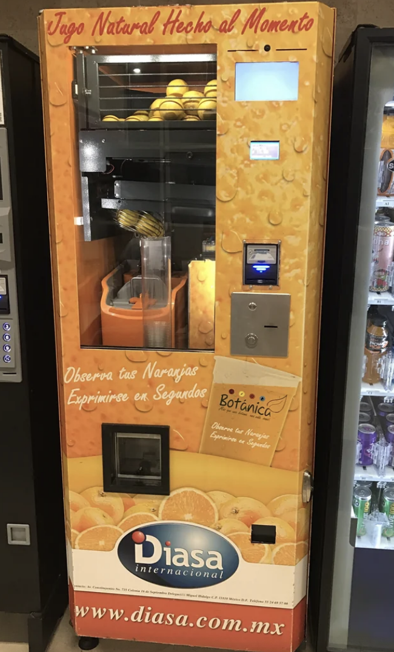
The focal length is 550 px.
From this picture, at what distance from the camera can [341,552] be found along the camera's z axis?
6.49ft

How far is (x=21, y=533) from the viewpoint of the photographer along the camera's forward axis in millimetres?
2074

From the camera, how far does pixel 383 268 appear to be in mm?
1934

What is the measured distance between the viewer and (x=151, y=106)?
180cm

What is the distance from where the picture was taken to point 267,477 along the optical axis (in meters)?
1.85

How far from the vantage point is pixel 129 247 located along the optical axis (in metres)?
2.02

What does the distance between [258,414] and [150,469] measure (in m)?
0.45

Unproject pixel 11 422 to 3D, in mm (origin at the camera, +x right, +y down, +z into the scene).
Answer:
(-667, 346, 1982)

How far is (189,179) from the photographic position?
1.84m

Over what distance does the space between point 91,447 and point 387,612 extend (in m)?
1.25

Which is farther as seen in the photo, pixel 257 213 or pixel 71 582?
pixel 71 582

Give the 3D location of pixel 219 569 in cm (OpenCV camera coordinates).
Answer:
(8, 86, 194)

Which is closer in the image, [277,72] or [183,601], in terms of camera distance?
[277,72]

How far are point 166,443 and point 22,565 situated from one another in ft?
2.59

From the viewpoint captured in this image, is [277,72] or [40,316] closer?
[277,72]

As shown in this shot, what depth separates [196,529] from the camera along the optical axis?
192cm

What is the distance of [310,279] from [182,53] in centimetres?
80

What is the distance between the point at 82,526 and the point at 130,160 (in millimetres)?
1299

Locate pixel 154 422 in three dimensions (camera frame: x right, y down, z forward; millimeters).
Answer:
(-143, 326, 1865)

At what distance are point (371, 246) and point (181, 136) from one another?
70cm

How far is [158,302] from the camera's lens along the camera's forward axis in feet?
6.34
